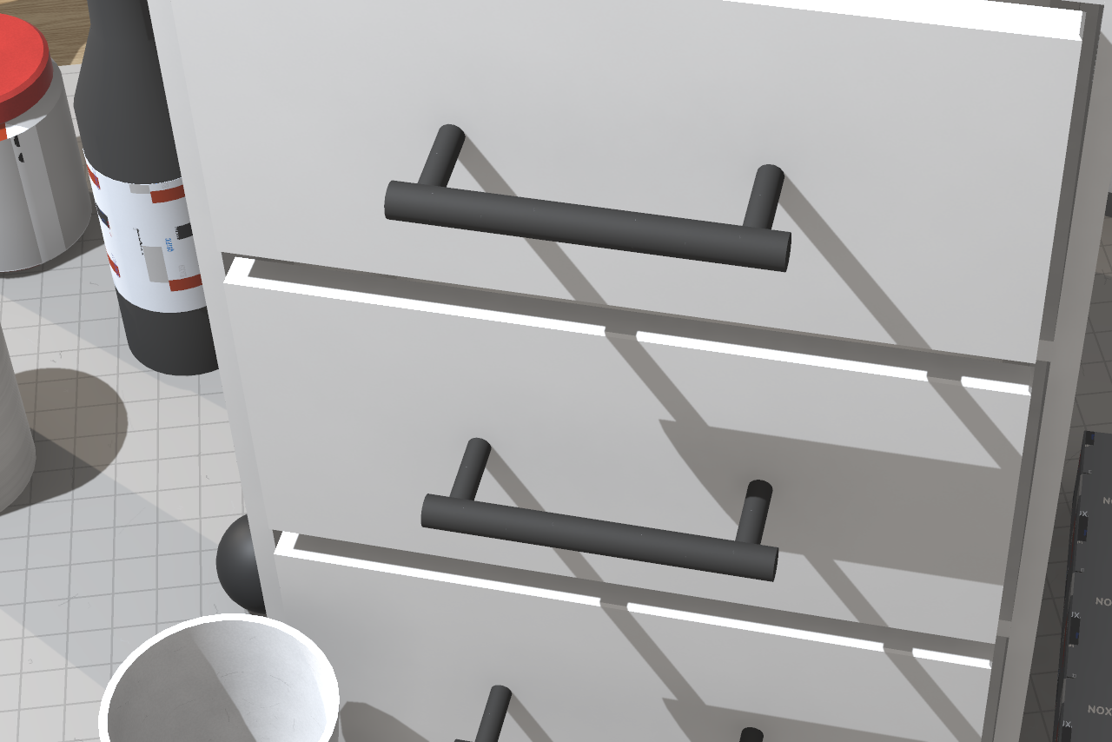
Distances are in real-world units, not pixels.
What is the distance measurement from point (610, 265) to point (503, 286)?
36mm

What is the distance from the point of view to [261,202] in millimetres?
753

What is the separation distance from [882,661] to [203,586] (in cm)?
32.1

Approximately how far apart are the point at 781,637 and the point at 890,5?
268 mm

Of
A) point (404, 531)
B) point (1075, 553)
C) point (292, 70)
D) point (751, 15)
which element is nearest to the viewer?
point (751, 15)

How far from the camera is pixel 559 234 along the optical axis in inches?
26.91

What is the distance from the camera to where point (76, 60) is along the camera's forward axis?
2.311 m

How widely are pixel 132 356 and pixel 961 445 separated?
0.488m

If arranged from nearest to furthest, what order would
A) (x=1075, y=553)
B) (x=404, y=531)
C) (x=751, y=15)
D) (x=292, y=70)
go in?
1. (x=751, y=15)
2. (x=292, y=70)
3. (x=404, y=531)
4. (x=1075, y=553)

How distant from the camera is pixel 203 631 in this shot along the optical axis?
887mm

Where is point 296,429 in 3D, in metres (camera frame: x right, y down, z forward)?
(-0.086, 0.019, 0.826)

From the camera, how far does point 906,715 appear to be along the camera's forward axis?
0.860m

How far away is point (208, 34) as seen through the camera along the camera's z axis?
70.9cm

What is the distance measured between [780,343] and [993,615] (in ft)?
0.422

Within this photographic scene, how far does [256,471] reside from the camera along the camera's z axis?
86.5 cm

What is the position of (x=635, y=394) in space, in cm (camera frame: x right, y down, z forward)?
(2.5, 0.7, 77.5)

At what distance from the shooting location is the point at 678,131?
2.278ft

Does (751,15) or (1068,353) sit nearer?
(751,15)

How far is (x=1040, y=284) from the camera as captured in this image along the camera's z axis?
704 millimetres

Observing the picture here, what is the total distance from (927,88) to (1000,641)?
0.382m

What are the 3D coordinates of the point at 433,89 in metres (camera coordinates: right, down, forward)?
(-0.035, -0.079, 0.704)

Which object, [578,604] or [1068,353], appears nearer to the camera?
[1068,353]
